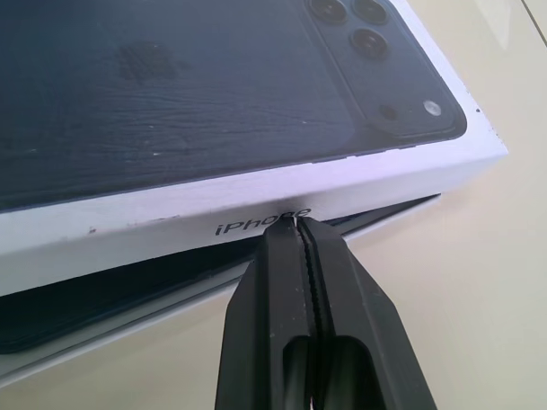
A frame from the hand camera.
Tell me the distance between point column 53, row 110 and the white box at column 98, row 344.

Looks like 2.6in.

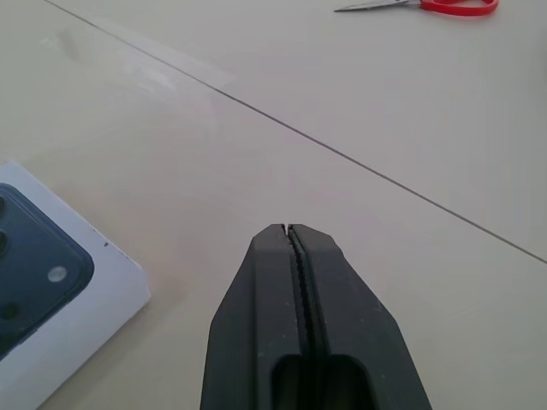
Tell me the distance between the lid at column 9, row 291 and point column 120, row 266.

Looks like 1.6in.

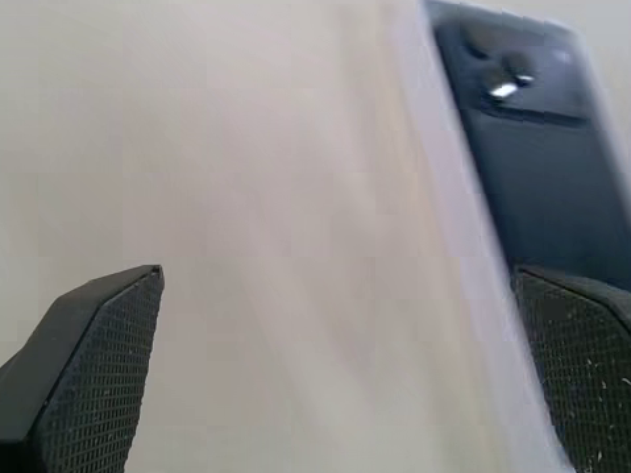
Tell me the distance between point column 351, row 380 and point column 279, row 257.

Looks like 1.5in.

